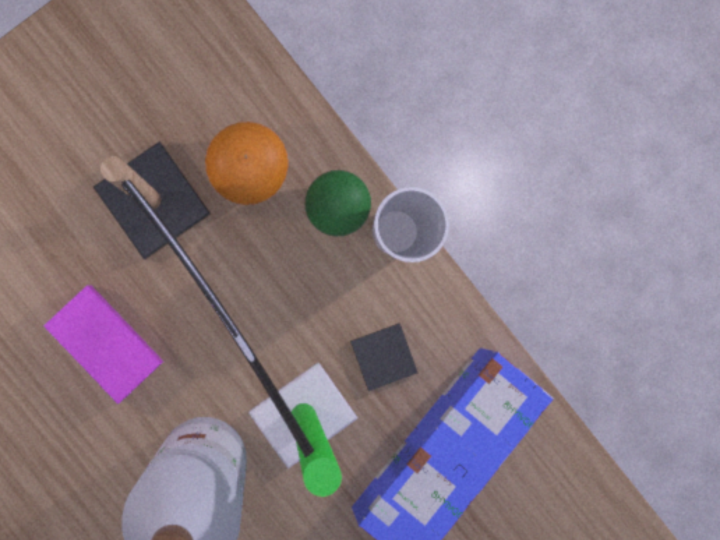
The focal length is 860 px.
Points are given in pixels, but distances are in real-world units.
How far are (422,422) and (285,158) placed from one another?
0.30 meters

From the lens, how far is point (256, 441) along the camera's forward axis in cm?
87.3

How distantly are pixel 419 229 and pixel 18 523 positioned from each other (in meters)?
0.50

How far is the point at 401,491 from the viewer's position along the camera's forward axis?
32.14 inches

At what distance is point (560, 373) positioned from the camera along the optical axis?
5.253 feet

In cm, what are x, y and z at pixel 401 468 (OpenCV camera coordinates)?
(3.9, 19.0, 82.9)

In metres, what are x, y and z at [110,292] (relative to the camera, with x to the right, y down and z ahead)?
(-0.254, 0.023, 0.860)

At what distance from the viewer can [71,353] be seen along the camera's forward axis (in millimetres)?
831

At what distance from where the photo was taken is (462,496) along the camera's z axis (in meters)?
0.82

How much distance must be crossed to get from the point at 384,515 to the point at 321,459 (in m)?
0.26

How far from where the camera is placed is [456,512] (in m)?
0.82

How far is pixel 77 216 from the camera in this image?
2.815 ft

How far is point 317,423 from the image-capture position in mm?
742

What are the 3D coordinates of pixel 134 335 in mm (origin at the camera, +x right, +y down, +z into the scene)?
(-224, 65, 839)

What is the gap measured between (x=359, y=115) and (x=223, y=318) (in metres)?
0.93

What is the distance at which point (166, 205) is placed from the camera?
0.85 m
